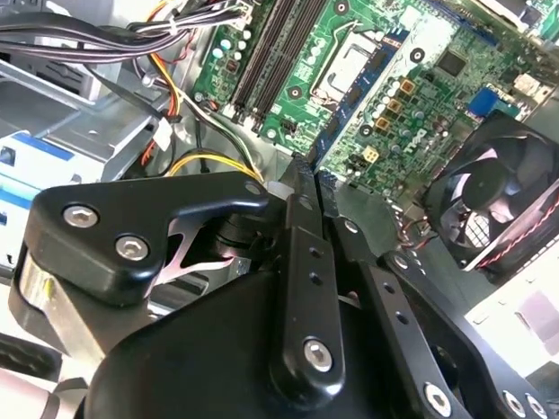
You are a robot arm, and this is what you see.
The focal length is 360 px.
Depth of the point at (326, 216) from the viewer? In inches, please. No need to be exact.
5in

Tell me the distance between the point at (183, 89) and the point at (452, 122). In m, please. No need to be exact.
0.24m

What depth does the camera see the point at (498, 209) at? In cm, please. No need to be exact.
23cm

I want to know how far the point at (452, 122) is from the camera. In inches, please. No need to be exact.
13in

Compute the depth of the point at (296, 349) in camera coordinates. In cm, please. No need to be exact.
6cm

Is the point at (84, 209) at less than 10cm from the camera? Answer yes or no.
yes

